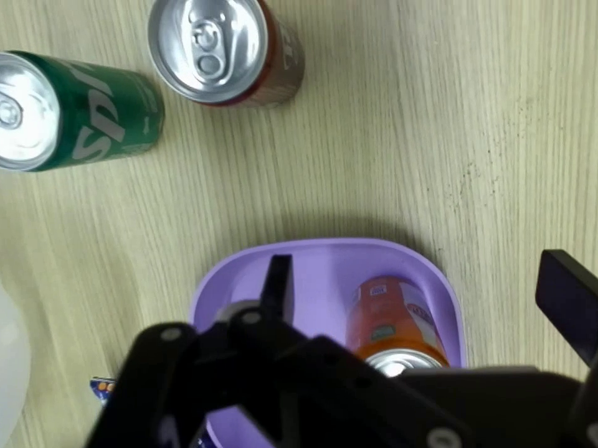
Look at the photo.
Along the camera's viewing axis, the surface at column 55, row 102 is 217 millimetres out.
Relative to the camera, the surface at column 333, row 231 sits at a depth of 320 millimetres.
For the surface at column 114, row 335 versus the surface at column 456, row 291, closer to the camera is the surface at column 456, row 291.
Along the camera's viewing axis, the surface at column 387, row 144 is 302 millimetres out.
The depth of the surface at column 167, row 261 is 344 millimetres.
Going straight from the surface at column 456, row 291 to the surface at column 333, row 231 covers 97 millimetres.
